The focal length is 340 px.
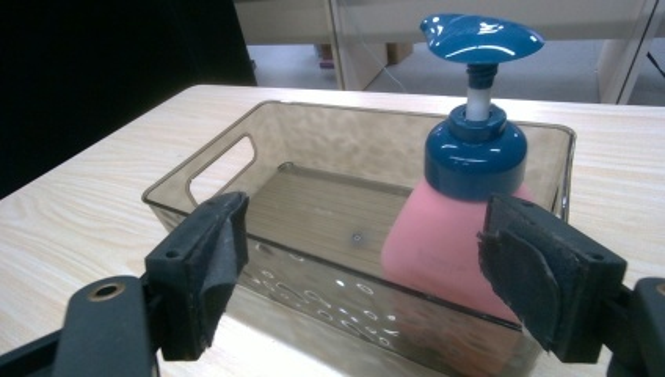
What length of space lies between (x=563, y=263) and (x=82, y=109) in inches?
49.04

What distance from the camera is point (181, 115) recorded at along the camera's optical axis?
550mm

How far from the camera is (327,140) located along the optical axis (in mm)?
334

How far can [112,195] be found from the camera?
0.400 m

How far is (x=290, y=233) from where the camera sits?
298mm

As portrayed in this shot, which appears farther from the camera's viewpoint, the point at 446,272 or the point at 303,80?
the point at 303,80

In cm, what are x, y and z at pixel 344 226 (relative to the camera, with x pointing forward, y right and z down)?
(29.2, 1.0, 3.3)

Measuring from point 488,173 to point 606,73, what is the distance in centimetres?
191.0

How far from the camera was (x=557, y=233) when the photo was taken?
0.238ft

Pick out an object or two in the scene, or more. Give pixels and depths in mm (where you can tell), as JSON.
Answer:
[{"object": "bottle", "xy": [446, 236], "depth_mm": 138}, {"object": "bin", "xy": [237, 167]}]

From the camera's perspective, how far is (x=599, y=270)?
0.063 m

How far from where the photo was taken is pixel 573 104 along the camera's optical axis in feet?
1.237

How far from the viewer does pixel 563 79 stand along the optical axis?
5.711ft

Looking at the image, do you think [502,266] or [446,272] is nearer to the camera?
[502,266]

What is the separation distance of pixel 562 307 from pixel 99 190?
1.568 feet

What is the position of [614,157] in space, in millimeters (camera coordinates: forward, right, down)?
(301, 251, -27)

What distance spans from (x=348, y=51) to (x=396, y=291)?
1728mm

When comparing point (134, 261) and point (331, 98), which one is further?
point (331, 98)
